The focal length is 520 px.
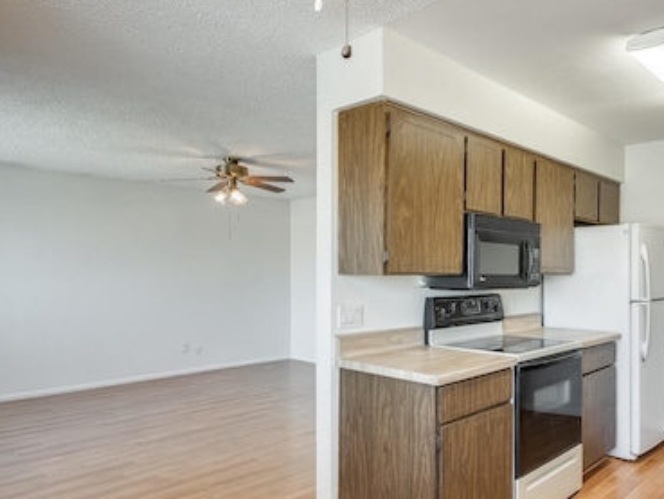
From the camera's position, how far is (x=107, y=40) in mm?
2801

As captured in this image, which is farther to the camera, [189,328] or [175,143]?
[189,328]

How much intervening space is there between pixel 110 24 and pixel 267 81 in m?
0.90

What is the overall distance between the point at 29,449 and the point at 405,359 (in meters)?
3.41

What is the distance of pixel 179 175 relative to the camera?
6.37m

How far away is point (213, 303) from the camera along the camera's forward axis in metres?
7.44

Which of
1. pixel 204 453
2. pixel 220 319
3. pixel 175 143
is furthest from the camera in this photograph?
pixel 220 319

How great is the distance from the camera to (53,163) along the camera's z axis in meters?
5.90

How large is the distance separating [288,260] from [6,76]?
5132mm

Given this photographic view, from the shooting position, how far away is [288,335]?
8.21m

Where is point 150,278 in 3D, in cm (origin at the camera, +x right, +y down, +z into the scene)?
(-221, 39, 694)

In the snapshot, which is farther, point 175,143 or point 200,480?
point 175,143

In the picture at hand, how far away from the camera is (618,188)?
4.22 metres

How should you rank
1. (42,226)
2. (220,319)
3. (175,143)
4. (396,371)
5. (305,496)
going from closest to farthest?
(396,371), (305,496), (175,143), (42,226), (220,319)

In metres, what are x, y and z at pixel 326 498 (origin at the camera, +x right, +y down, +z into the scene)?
(-0.02, 1.27, 2.60)

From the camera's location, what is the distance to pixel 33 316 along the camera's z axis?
620cm

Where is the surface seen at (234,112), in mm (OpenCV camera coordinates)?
(-659, -964, 3924)

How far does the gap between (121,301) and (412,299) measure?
480cm

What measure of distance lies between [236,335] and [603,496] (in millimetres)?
5633

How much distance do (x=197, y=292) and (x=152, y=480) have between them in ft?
12.7

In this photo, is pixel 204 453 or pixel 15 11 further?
pixel 204 453

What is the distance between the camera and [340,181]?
8.72 ft

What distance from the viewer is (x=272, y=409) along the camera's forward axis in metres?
5.24
